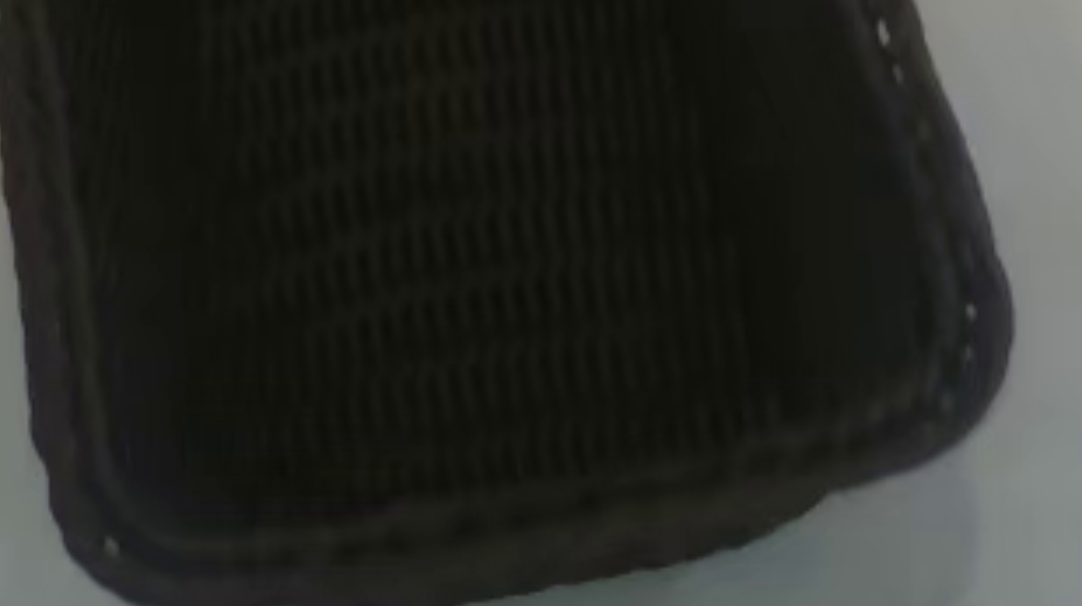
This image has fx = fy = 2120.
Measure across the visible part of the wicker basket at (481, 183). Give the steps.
Physical span ≈ 19.6 cm
Opposite edges: (2, 178), (925, 56)
Span in the image = √((925 − 2)² + (178 − 56)²) = 931 px
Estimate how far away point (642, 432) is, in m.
0.522
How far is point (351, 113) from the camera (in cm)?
56.8
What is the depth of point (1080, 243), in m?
0.541
